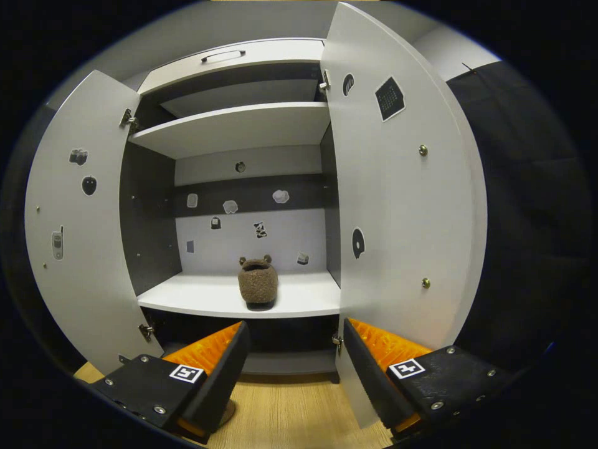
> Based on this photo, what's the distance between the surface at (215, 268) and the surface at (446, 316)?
Around 640 millimetres, point to point.
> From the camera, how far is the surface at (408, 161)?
Approximately 125 millimetres.
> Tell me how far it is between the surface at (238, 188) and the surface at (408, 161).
approx 552 millimetres
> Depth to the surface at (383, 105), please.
I'd estimate 140 millimetres.
